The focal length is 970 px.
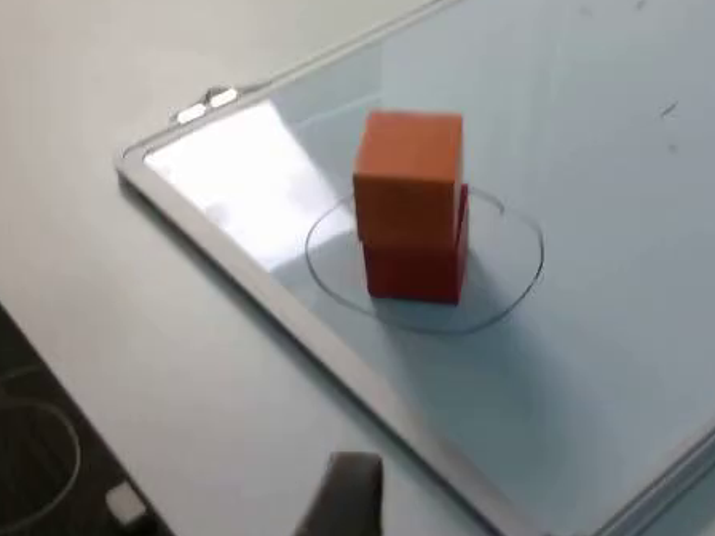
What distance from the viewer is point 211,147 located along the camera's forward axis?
2.085ft

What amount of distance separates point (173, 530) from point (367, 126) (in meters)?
0.21

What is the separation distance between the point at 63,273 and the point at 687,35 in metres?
0.46

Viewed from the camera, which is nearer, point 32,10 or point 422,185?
point 422,185

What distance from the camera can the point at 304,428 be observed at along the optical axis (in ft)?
1.59

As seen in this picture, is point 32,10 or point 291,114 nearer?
point 291,114

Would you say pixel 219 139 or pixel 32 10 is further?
pixel 32 10

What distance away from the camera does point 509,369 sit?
496mm

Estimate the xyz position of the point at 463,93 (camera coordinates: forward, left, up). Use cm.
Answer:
(66.1, -7.2, 11.9)

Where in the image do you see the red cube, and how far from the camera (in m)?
[417, 270], 0.504 m

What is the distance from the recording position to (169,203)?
598 millimetres

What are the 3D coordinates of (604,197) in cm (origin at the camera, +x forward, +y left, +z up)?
(58.1, -14.8, 4.3)

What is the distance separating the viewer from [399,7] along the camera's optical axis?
756mm

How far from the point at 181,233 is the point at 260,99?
13.3 cm

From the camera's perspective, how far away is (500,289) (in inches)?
20.99

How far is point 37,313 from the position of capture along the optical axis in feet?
1.80

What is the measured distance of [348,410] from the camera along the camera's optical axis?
1.607ft

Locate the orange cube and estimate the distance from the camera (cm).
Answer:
[409, 177], 45.3 cm

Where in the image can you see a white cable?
(5, 466)

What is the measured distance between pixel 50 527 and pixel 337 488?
4.500 ft
